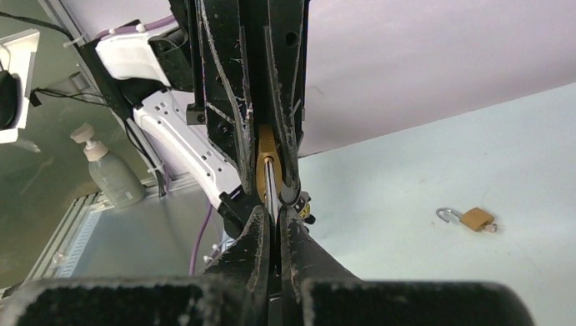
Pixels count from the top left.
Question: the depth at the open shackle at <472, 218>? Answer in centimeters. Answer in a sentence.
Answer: The open shackle at <472, 218> lies at roughly 54.5 cm from the camera.

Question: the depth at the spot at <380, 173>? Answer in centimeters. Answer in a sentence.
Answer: The spot at <380, 173> lies at roughly 70.0 cm from the camera.

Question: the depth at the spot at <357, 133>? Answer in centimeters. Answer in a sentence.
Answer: The spot at <357, 133> lies at roughly 86.9 cm from the camera.

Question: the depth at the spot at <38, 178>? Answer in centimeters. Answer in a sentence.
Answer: The spot at <38, 178> lies at roughly 137.3 cm from the camera.

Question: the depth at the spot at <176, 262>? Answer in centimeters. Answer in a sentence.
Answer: The spot at <176, 262> lies at roughly 66.2 cm from the camera.

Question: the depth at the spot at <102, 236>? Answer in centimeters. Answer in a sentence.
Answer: The spot at <102, 236> lies at roughly 79.0 cm from the camera.

